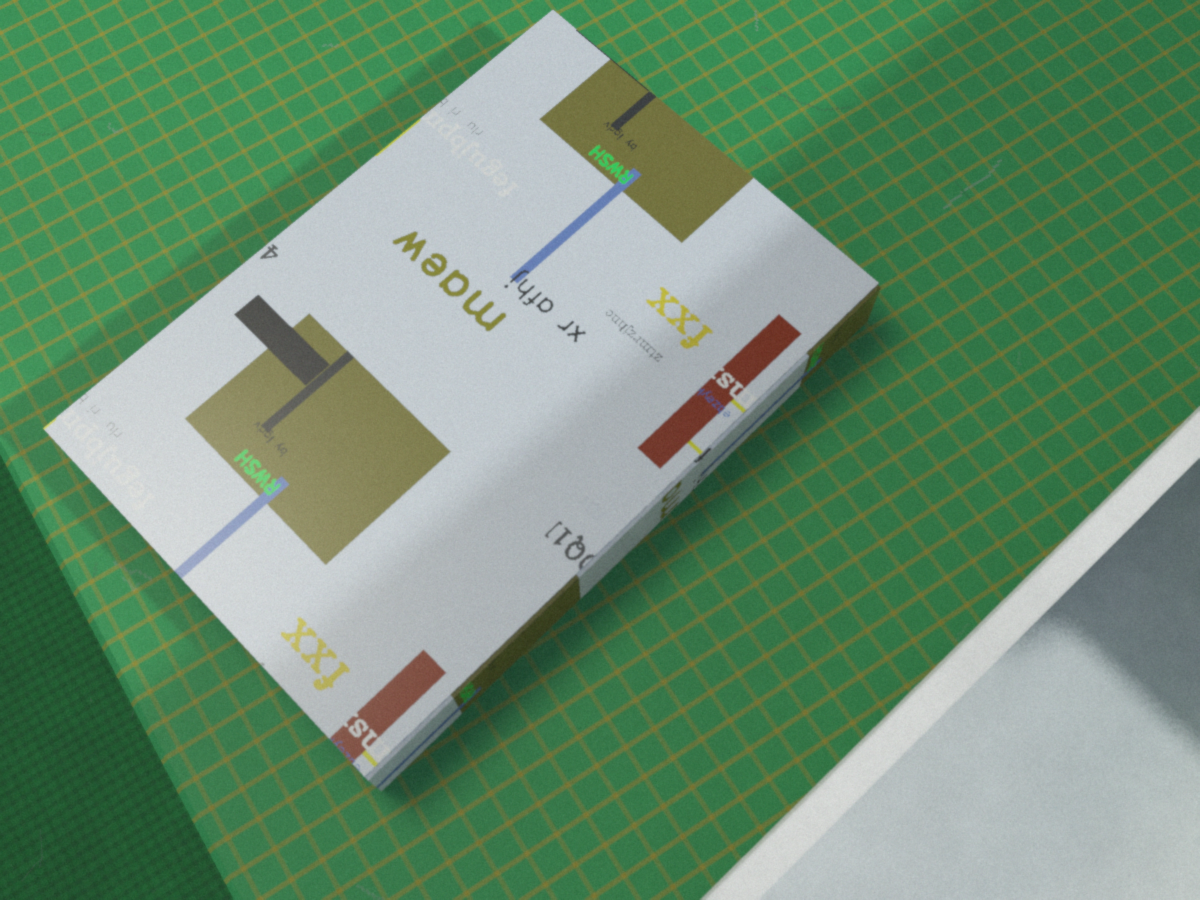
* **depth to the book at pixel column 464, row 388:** 36.0 cm.
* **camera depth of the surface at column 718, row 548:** 36.7 cm.
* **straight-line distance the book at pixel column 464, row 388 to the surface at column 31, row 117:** 16.3 cm.
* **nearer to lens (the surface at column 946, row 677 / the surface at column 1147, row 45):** The surface at column 946, row 677.
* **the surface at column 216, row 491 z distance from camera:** 35.0 cm.
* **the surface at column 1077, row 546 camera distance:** 24.2 cm.
